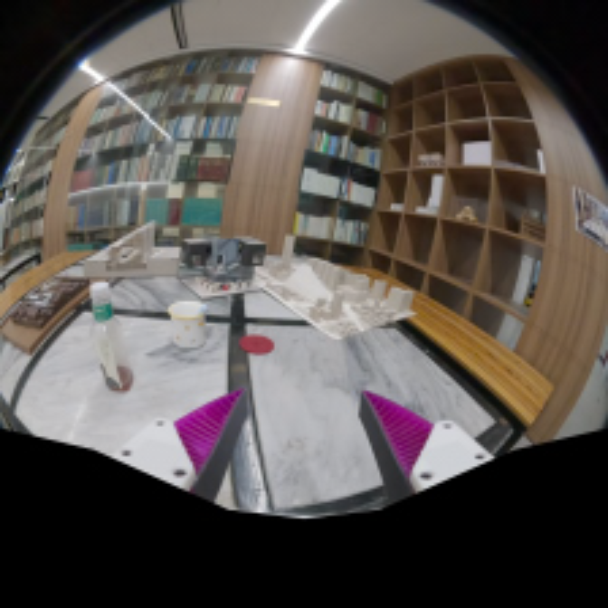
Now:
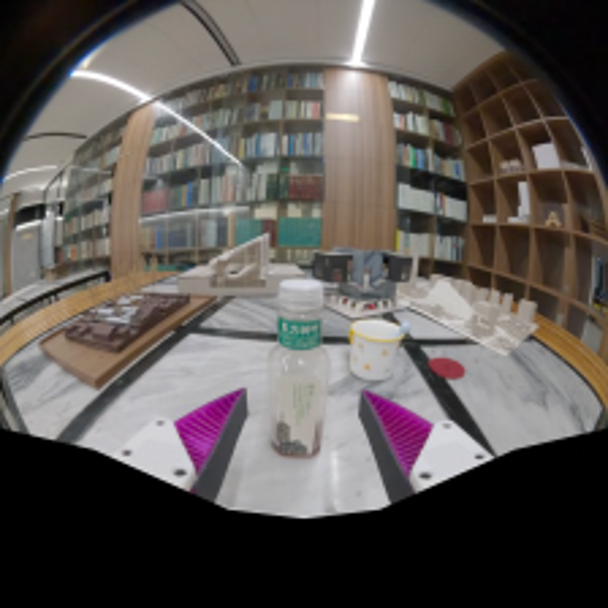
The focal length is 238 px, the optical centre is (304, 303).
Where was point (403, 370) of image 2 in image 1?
[215, 342]
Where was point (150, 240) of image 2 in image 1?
[74, 219]
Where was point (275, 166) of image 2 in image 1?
[188, 148]
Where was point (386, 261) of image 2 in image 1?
[241, 248]
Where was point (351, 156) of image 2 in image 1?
[262, 139]
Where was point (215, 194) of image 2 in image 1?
[132, 174]
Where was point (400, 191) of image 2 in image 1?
[305, 175]
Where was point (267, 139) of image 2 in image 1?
[186, 121]
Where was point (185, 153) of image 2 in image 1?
[114, 134]
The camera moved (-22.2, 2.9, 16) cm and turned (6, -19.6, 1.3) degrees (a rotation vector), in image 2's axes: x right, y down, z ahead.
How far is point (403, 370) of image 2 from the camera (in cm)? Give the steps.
In image 1: (215, 342)
Lens distortion: too large to triangulate
Depth ≈ 44.2 cm
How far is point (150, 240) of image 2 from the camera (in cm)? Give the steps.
In image 1: (74, 219)
Lens distortion: too large to triangulate
Depth ≈ 244.1 cm
